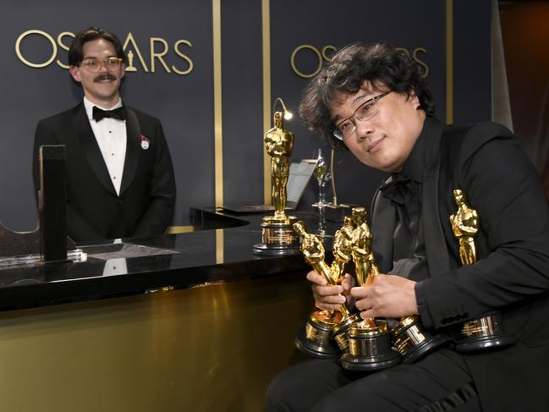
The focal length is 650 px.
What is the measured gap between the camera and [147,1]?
4258 millimetres

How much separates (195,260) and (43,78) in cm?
255

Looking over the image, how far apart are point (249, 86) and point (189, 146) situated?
1.97 ft

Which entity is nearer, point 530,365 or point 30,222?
point 530,365

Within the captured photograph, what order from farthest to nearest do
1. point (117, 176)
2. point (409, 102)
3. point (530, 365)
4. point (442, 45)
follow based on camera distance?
point (442, 45) > point (117, 176) > point (409, 102) > point (530, 365)

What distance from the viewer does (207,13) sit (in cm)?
441

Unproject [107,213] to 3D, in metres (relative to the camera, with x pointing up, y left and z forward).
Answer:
(-0.04, 0.98, 3.82)

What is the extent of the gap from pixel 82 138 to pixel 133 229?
614 mm

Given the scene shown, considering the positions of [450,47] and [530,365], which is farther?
[450,47]

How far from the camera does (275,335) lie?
2242mm

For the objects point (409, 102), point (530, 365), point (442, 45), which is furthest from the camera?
point (442, 45)

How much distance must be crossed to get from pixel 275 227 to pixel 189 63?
251 cm

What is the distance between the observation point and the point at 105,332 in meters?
1.90

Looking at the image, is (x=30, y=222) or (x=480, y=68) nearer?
(x=30, y=222)

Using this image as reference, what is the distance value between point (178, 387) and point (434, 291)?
2.88 feet

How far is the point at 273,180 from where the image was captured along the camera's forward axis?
2.16 meters

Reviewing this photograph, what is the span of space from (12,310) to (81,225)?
198cm

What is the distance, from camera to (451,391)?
1.63 meters

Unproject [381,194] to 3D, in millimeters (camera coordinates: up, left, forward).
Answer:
(37, -336, 2061)

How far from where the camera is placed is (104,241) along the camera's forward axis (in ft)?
8.21

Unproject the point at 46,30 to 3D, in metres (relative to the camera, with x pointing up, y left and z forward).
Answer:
(1.08, 1.40, 4.00)

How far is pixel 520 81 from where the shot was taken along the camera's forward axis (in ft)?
17.5

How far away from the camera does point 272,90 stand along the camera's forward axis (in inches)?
182
